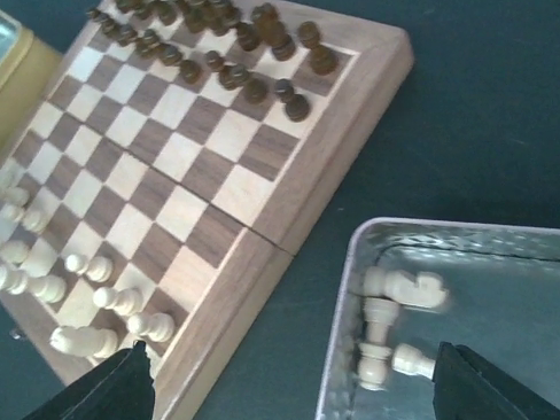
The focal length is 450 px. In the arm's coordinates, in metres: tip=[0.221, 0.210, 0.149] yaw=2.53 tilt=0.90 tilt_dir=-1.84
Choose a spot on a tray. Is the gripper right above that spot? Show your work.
Tray: pixel (553, 304)
Where the gripper would land: (406, 384)
Gap right in the picture ≈ 0.067 m
Gap up in the picture ≈ 0.033 m
Picture right, in the arm's axes = (cos(yaw), sin(yaw)) = (cos(2.53), sin(2.53)) = (-0.819, 0.574)
Picture up, in the arm's axes = (-sin(yaw), cos(yaw)) = (-0.574, -0.819)
Move = gap right × picture right + gap up × picture up = 0.067 × (-0.819, 0.574) + 0.033 × (-0.574, -0.819) = (-0.074, 0.011) m
New position = tip + move = (0.221, 0.210) + (-0.074, 0.011) = (0.147, 0.221) m
Length of the move = √((-0.074)² + 0.011²) = 0.075 m
Lined up (within 0.02 m)? 0.075 ≥ 0.02, so no
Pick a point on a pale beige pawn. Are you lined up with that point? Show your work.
Pale beige pawn: pixel (86, 340)
Where the gripper would land: (406, 384)
Gap right in the picture ≈ -0.166 m
Gap up in the picture ≈ 0.023 m
Picture right, in the arm's axes = (cos(yaw), sin(yaw)) = (cos(2.53), sin(2.53)) = (-0.819, 0.574)
Picture up, in the arm's axes = (-sin(yaw), cos(yaw)) = (-0.574, -0.819)
Move = gap right × picture right + gap up × picture up = -0.166 × (-0.819, 0.574) + 0.023 × (-0.574, -0.819) = (0.123, -0.114) m
New position = tip + move = (0.221, 0.210) + (0.123, -0.114) = (0.344, 0.096) m
Length of the move = √(0.123² + (-0.114)²) = 0.168 m
Lined up (within 0.02 m)? 0.168 ≥ 0.02, so no
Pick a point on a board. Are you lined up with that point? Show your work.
Board: pixel (171, 178)
Where the gripper would land: (406, 384)
Gap right in the picture ≈ -0.134 m
Gap up in the picture ≈ 0.126 m
Picture right, in the arm's axes = (cos(yaw), sin(yaw)) = (cos(2.53), sin(2.53)) = (-0.819, 0.574)
Picture up, in the arm's axes = (-sin(yaw), cos(yaw)) = (-0.574, -0.819)
Move = gap right × picture right + gap up × picture up = -0.134 × (-0.819, 0.574) + 0.126 × (-0.574, -0.819) = (0.037, -0.180) m
New position = tip + move = (0.221, 0.210) + (0.037, -0.180) = (0.258, 0.030) m
Length of the move = √(0.037² + (-0.180)²) = 0.184 m
Lined up (within 0.02 m)? 0.184 ≥ 0.02, so no
